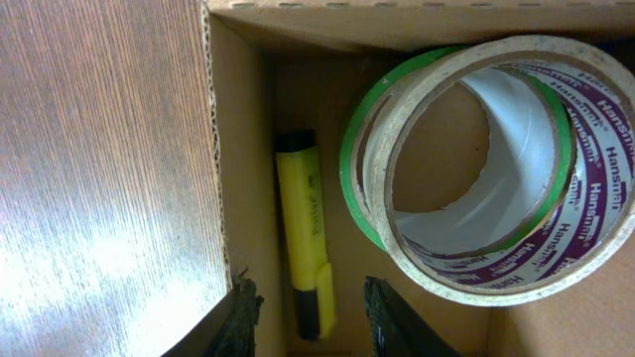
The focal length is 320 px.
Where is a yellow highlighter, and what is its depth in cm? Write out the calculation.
Position in the image: (305, 228)
Endpoints: (286, 238), (324, 233)
Apparent span = √((324 - 286)² + (238 - 233)²) = 38 px
True span ≈ 2.1 cm
Distance from the camera = focal length × true span / apparent span = 320 × 2.1 / 38 = 17.7 cm
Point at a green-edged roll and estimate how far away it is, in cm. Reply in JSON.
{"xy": [349, 170], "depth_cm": 14.1}
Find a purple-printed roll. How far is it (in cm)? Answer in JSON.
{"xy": [595, 170], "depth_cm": 11.6}
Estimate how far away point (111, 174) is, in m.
0.185
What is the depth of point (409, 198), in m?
0.184
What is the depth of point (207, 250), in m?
0.196
